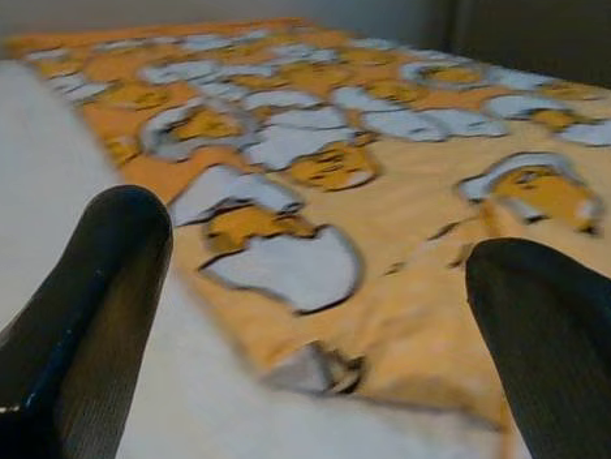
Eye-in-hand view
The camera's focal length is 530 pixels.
Of point (538,155) and point (291,188), the camera is farther from point (538,155).
Looking through the camera, point (219,123) is about 75 cm away.
The camera is separated from point (87,248) by 8 cm.
In this image, the depth of point (392,274) is roughly 42 cm.
Measured in 3D, the distance from point (291,188) to point (87,248) is 51 cm.
Along the camera's viewing axis, point (7,244) is 49 cm out.
By my estimate, point (170,420) is 33 cm from the camera.
